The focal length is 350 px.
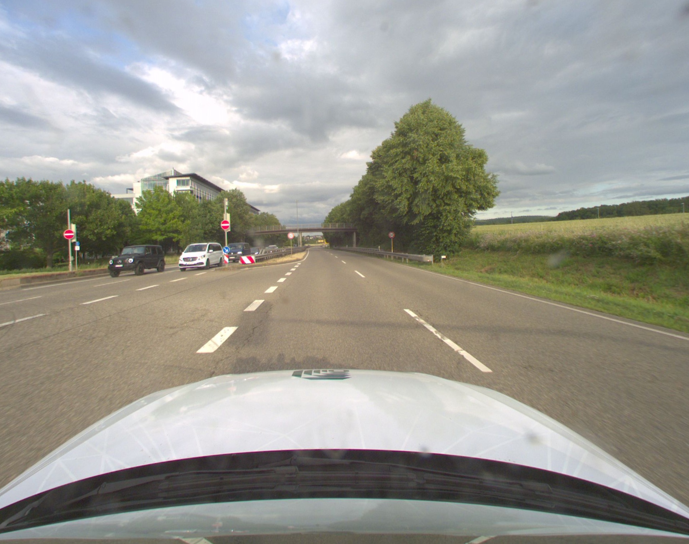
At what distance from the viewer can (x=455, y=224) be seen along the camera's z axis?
25.7 m

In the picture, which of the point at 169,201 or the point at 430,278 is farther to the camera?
the point at 169,201

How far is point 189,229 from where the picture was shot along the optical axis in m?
53.4

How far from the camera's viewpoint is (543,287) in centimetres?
1205

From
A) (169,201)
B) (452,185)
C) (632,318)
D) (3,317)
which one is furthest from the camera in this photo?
(169,201)

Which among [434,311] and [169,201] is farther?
[169,201]

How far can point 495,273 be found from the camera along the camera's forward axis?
18024mm

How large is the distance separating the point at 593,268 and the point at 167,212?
57.5 metres

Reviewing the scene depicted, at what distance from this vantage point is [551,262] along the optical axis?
54.0ft

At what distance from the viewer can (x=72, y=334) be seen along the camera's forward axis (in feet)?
19.5

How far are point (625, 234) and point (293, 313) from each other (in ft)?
43.5

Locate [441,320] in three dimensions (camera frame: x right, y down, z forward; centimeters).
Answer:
(183, 90, 702)

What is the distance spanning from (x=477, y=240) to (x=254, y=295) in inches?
772

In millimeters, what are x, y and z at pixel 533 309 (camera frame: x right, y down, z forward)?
(4114, 780, 8196)

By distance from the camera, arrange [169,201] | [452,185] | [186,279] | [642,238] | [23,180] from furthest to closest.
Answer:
[169,201] > [23,180] > [452,185] > [186,279] > [642,238]

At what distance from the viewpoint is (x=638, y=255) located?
12501mm

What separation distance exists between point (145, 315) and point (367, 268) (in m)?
15.2

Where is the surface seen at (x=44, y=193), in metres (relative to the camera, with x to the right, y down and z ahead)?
(-31.11, -7.96, 32.95)

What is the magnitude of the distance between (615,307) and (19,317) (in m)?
13.8

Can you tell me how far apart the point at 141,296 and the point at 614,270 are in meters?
16.0

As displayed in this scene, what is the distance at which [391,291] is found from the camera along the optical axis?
1117cm

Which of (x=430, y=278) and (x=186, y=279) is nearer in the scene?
(x=430, y=278)

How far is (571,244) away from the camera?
15.9 metres
